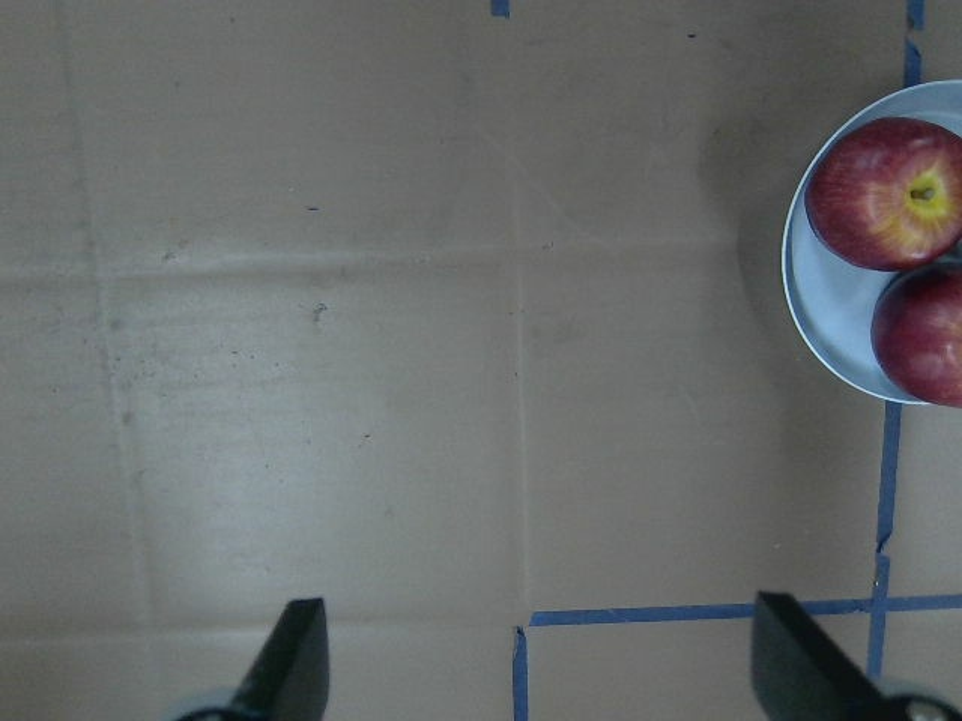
Query: I'm trying to aim at the apple @ <883, 196> — tell me the sideways and up/down shift. Use m.
Result: right: 0.185; up: 0.123
Query: Would a 0.4 m advance of the TCP along its approach vector fall short of the apple @ <883, 196>? (Y/N)
Result: N
